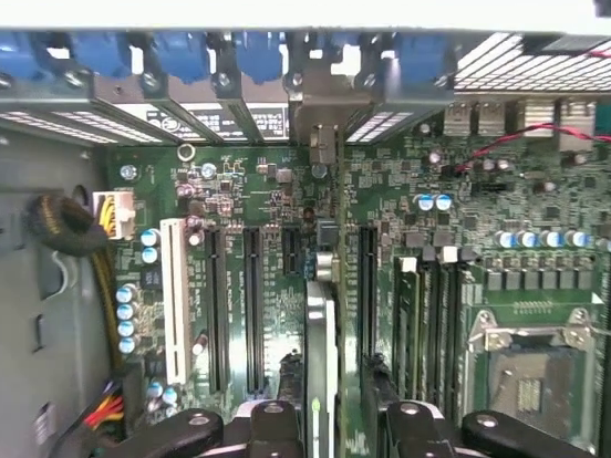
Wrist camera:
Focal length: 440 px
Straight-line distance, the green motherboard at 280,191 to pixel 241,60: 12.3 cm.
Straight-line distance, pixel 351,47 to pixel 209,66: 3.9 cm.
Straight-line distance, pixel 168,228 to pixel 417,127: 13.6 cm.
